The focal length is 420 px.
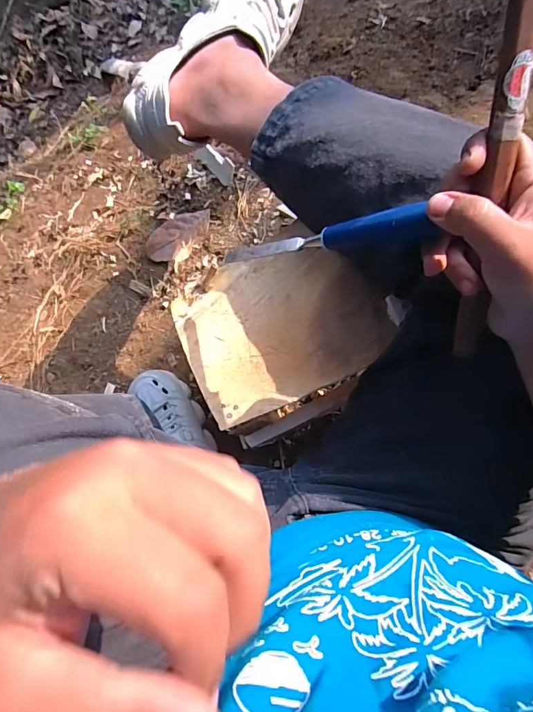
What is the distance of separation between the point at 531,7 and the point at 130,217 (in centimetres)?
73.3

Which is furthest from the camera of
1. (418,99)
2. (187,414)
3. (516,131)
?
(418,99)

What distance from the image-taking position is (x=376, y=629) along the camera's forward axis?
250 mm

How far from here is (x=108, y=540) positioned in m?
0.114

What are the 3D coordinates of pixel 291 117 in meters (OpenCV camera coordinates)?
(0.023, -0.224, 0.392)

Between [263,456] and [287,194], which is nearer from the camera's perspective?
[287,194]

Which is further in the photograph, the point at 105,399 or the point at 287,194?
the point at 105,399

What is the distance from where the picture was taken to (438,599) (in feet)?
0.832

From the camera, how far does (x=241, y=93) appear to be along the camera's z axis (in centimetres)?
42.6

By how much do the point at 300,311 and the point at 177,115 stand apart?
0.813 feet

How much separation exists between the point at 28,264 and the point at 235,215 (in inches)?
19.09

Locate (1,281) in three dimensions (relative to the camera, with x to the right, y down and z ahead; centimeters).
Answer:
(-58.2, -16.3, 92.8)

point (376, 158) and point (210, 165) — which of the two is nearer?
point (376, 158)

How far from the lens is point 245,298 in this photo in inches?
18.02

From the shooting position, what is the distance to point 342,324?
0.436 meters

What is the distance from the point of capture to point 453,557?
11.43 inches

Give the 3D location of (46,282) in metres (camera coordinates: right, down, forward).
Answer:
(-0.432, -0.145, 0.831)

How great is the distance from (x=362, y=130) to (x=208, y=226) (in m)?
0.430

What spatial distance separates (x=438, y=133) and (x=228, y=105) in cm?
21.3

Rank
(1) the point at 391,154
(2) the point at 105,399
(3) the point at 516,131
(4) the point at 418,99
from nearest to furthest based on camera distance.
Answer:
(3) the point at 516,131 → (1) the point at 391,154 → (2) the point at 105,399 → (4) the point at 418,99

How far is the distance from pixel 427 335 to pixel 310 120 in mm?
222

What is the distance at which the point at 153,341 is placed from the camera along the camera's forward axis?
0.717 meters

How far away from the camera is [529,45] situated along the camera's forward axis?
23.9cm
